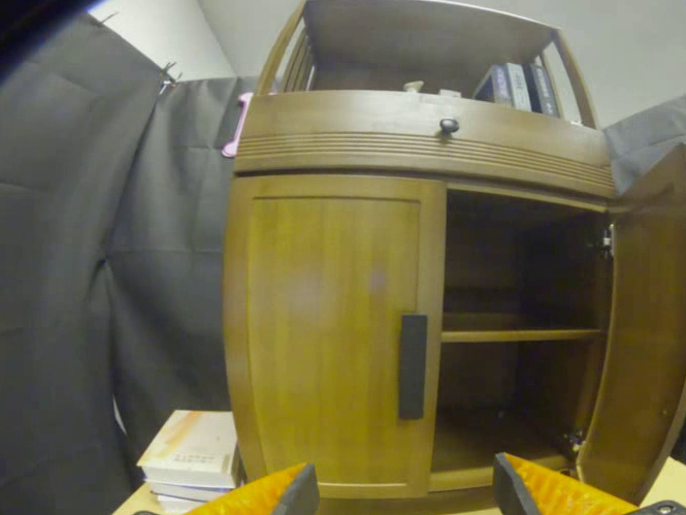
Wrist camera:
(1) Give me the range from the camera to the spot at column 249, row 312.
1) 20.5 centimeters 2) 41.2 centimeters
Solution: 2
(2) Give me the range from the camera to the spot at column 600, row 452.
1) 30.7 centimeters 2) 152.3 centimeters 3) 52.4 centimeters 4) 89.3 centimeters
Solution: 1
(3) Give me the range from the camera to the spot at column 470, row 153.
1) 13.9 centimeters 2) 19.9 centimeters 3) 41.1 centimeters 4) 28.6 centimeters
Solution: 3
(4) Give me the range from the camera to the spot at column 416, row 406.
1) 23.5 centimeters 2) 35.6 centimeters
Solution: 2
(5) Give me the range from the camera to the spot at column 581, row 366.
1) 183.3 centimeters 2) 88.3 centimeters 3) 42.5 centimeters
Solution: 3
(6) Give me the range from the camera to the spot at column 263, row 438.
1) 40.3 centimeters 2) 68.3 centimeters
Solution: 1
